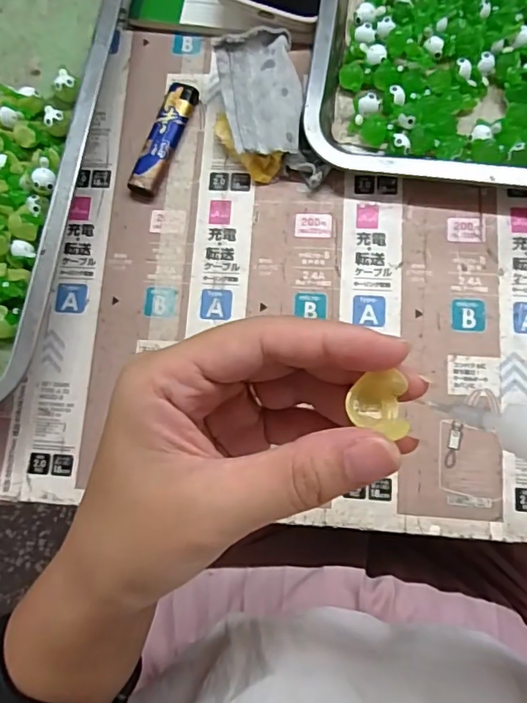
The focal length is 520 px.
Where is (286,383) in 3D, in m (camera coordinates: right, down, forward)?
(0.008, 0.011, 0.182)

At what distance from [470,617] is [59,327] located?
319 mm

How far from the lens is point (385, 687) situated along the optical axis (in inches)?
7.87

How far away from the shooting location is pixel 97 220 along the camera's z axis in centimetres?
34.7

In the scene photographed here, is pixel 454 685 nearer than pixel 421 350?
Yes

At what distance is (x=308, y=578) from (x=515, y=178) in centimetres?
27.7

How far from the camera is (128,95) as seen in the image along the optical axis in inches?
14.32

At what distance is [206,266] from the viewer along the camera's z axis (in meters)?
0.333

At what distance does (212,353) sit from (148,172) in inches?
8.80

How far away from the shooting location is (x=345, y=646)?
223 millimetres

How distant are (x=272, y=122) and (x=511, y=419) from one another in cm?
25.6

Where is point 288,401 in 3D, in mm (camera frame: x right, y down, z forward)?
(9, 18, 187)

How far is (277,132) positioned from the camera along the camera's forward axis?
1.055ft

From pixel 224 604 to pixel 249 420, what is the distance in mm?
195

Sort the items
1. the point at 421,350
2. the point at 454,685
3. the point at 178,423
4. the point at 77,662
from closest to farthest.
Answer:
the point at 178,423 < the point at 77,662 < the point at 454,685 < the point at 421,350

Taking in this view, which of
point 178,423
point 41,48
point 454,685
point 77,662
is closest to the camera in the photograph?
point 178,423

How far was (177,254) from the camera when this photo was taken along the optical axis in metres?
0.336

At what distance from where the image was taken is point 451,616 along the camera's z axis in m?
0.319

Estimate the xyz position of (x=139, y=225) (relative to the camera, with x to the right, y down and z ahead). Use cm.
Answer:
(-8.2, -8.3, 34.2)

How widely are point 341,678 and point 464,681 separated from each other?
0.194 feet

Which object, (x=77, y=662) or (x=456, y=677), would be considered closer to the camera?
(x=77, y=662)

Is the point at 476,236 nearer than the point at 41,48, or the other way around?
the point at 476,236

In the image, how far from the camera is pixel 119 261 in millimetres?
339
